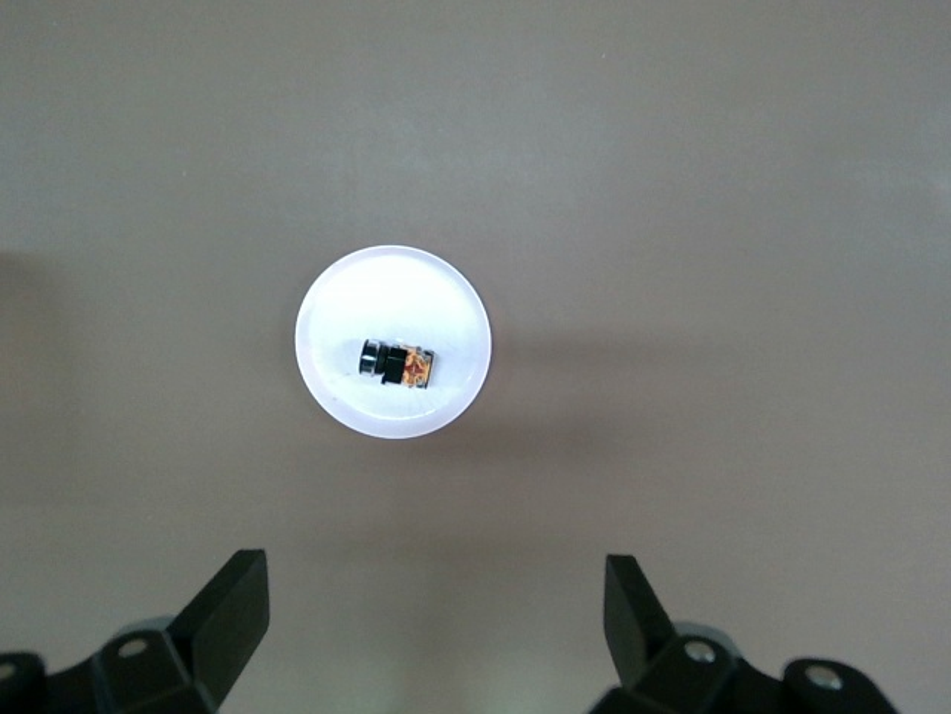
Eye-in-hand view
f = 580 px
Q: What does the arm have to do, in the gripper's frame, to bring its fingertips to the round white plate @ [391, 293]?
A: 68 mm left; 77 mm up; 394 mm forward
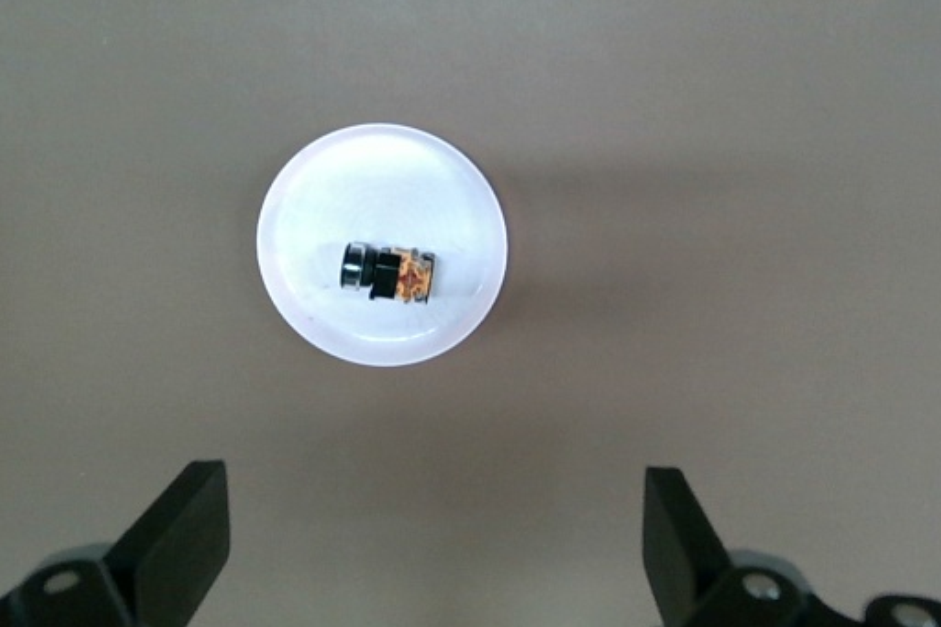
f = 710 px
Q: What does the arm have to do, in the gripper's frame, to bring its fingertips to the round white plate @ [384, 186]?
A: 63 mm left; 47 mm up; 373 mm forward
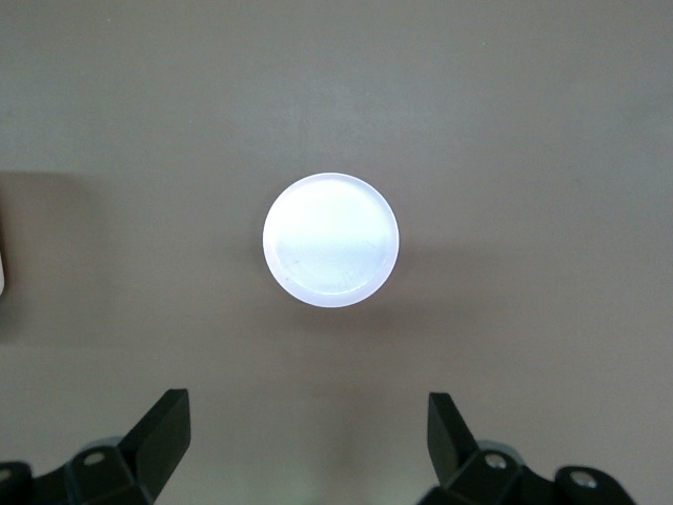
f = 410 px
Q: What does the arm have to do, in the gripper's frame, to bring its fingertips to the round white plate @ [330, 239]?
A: 3 mm right; 33 mm up; 407 mm forward
